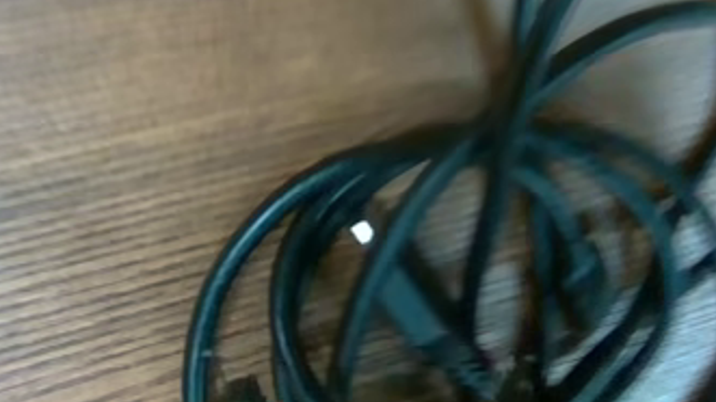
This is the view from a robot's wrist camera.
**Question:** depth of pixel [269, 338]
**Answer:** around 16.2 cm

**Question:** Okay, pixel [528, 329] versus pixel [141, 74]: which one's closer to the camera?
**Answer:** pixel [141, 74]

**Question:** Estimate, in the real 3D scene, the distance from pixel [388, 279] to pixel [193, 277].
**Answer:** around 4.2 cm

